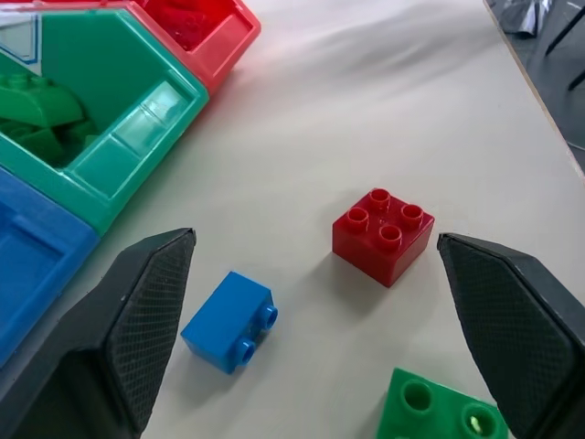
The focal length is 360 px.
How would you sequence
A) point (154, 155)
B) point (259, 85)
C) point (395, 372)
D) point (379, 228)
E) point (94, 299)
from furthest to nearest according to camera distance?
point (259, 85), point (154, 155), point (379, 228), point (395, 372), point (94, 299)

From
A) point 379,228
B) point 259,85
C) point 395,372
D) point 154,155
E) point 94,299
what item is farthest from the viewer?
point 259,85

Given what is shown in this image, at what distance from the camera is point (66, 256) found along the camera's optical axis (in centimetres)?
14.3

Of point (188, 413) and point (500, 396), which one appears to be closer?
point (500, 396)

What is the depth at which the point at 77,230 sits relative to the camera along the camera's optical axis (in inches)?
5.87

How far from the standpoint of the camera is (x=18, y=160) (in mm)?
147

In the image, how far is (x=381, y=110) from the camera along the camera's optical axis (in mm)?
247

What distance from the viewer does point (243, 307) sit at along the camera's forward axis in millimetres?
133

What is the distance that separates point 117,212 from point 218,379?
92 millimetres

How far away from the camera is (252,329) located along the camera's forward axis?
0.439ft

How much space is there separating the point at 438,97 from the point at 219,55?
15.7 cm

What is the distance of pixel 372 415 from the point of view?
11.3 centimetres

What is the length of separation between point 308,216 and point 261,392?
8.8 centimetres

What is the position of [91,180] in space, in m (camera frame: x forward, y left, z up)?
(0.163, 0.091, 0.018)

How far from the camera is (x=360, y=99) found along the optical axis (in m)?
0.260

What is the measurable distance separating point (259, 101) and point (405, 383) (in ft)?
0.736

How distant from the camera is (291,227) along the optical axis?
0.179 meters

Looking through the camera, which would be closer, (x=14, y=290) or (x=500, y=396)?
(x=500, y=396)

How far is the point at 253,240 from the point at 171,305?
0.094 metres

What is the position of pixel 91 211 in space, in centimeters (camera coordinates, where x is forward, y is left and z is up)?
(15.7, 8.8, 0.4)

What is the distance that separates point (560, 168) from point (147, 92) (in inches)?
9.04

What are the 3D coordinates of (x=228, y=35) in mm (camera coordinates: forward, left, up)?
(271, 49, 141)

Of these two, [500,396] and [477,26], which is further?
[477,26]
